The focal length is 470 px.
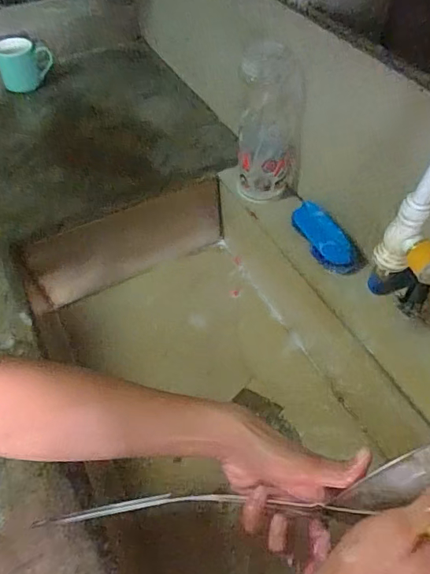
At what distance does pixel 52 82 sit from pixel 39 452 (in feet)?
2.82

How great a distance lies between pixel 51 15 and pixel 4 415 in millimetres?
1035

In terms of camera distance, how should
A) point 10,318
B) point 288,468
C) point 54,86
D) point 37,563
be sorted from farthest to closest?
1. point 54,86
2. point 10,318
3. point 37,563
4. point 288,468

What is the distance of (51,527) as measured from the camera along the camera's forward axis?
494 millimetres

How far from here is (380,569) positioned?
1.175 feet

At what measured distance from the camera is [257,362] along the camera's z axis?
2.832ft

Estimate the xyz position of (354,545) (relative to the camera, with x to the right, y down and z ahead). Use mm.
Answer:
(106, 196, 368)

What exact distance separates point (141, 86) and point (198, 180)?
13.09 inches

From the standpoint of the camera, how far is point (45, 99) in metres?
0.99

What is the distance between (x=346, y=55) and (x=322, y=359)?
48.1 cm

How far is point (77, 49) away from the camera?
108.8 centimetres

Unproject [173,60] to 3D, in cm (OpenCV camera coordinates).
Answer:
(-10.2, -55.8, 113.5)

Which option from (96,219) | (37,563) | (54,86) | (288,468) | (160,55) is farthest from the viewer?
(160,55)

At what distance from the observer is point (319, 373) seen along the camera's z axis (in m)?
0.81

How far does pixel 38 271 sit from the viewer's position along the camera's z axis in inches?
31.98

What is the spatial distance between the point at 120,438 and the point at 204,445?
0.08 metres

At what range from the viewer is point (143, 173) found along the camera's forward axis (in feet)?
2.83

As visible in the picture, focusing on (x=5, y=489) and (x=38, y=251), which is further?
(x=38, y=251)

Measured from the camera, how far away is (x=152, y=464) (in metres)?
0.71

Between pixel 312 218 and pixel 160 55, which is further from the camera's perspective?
pixel 160 55

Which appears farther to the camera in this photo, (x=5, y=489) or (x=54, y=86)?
(x=54, y=86)

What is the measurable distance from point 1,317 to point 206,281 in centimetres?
38.4

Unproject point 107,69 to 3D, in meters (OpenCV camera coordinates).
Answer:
(-0.244, -0.493, 1.046)
